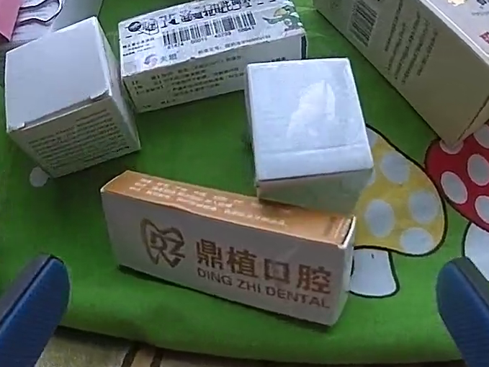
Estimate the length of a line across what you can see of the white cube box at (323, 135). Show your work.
True size ≈ 3.3 cm
Endpoints: (252, 144), (365, 131)
Size in the image = √((365 - 252)² + (144 - 131)²) = 114 px
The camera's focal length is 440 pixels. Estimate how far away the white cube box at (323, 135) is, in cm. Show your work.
Distance = focal length × true size / size in the image = 440 × 3.3 / 114 = 12.7 cm
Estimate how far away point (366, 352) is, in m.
0.119
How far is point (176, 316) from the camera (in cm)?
12.8
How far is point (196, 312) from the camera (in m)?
0.128
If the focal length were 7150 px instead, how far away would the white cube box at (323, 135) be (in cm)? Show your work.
Distance = focal length × true size / size in the image = 7150 × 3.3 / 114 = 207.0 cm
